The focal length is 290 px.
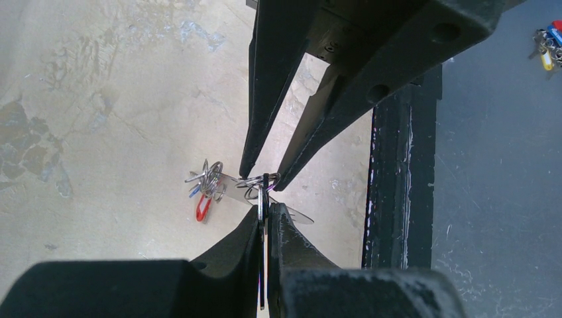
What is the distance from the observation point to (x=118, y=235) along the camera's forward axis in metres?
0.31

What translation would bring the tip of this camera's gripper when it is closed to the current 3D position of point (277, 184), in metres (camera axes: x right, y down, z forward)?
(0.004, -0.012, 0.003)

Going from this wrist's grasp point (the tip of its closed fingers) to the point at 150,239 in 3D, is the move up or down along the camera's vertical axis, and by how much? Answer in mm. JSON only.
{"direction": "down", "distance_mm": 64}

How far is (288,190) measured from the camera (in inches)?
14.89

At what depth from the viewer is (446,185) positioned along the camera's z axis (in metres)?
0.45

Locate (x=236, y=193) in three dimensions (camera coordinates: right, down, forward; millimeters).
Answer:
(-61, 40, 356)

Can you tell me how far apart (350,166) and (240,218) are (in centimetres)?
17.3

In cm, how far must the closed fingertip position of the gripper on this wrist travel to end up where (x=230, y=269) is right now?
8.1

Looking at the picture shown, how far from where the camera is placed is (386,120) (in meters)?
0.44

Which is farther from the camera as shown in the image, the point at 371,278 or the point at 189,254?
the point at 189,254

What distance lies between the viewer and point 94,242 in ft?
1.00

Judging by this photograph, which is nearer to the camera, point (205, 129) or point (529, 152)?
point (205, 129)

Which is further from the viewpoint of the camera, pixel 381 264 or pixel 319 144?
pixel 381 264

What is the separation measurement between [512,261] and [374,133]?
12.78 inches

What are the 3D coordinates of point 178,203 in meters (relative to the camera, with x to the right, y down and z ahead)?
(-0.126, 0.049, 0.335)

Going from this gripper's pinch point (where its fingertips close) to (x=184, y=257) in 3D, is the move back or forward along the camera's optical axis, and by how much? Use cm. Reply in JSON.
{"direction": "forward", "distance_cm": 18.1}

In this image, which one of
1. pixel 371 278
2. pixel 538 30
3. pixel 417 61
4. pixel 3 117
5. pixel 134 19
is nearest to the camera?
pixel 371 278

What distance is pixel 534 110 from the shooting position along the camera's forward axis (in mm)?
533

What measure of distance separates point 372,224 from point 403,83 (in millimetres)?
338

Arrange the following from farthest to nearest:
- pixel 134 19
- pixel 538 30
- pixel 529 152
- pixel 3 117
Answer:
pixel 538 30 → pixel 529 152 → pixel 134 19 → pixel 3 117

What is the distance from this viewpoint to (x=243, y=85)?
1.243 ft

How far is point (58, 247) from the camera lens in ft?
0.96

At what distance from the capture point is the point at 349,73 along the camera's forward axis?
0.11m

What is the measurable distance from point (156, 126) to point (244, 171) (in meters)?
0.24

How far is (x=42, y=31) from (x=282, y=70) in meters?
0.36

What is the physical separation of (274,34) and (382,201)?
0.37 metres

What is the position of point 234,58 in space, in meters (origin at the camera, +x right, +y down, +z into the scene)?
(-0.069, -0.138, 0.380)
